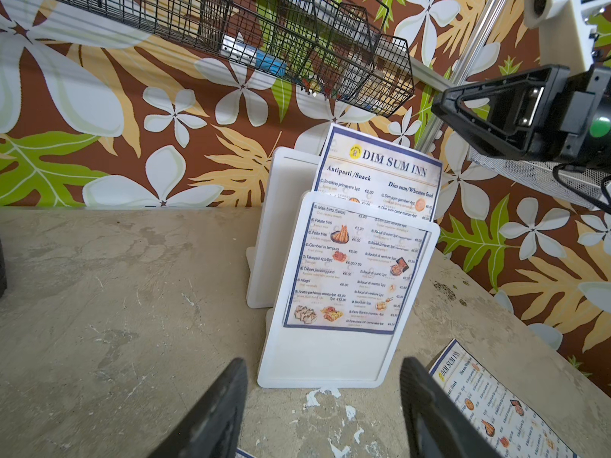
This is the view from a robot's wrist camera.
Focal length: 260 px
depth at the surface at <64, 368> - 11 inches
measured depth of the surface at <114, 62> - 16 inches
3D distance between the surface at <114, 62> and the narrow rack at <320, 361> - 19 inches
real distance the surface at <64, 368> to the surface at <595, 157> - 21 inches
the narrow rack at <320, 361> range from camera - 12 inches
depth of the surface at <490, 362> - 17 inches
